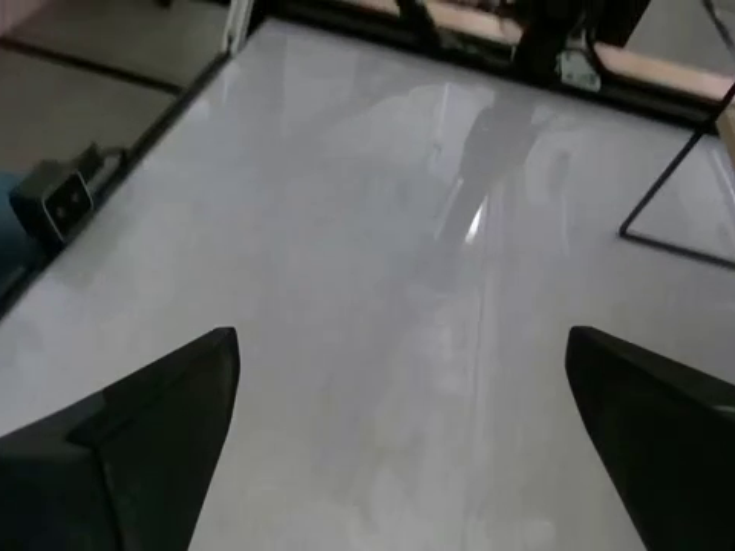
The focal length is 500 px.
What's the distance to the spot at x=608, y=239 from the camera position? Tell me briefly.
The spot at x=608, y=239 is at a depth of 49.3 centimetres.
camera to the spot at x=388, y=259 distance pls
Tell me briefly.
Along the camera's viewing axis, the spot at x=388, y=259 is 43.3 centimetres out.
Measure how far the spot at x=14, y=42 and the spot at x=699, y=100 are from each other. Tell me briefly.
A string stretched from the spot at x=14, y=42 to the spot at x=699, y=100 would measure 228.9 centimetres.
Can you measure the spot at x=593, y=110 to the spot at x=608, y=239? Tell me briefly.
From the spot at x=593, y=110 to the spot at x=608, y=239 it is 24.1 centimetres.
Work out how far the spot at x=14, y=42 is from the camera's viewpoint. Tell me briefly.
From where the picture was taken, the spot at x=14, y=42 is about 187.7 centimetres away.
